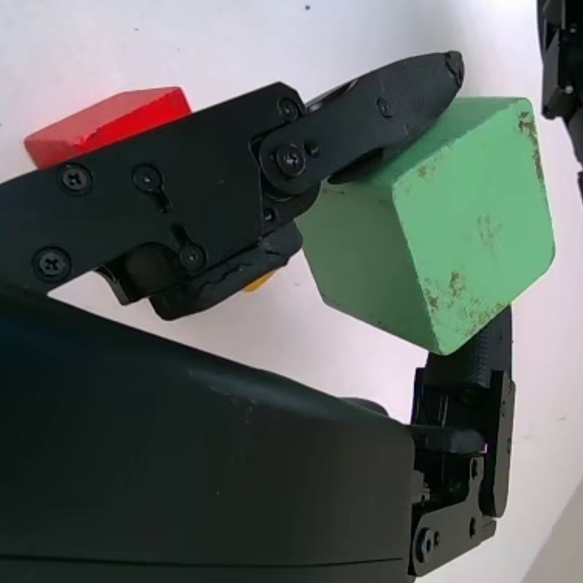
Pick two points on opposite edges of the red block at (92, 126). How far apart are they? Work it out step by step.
Actual span ≈ 6.3 cm
Opposite edges: (27, 151), (183, 93)
Span in pixels = √((183 − 27)² + (151 − 93)²) = 166 px
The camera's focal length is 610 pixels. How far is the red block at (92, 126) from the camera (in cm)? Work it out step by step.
Distance from the camera = focal length × actual span / span in pixels = 610 × 6.3 / 166 = 23.2 cm
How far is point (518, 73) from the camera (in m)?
0.512
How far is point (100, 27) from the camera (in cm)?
24.5
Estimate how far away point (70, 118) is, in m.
0.236
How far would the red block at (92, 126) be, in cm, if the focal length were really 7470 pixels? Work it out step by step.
Distance from the camera = focal length × actual span / span in pixels = 7470 × 6.3 / 166 = 283.5 cm
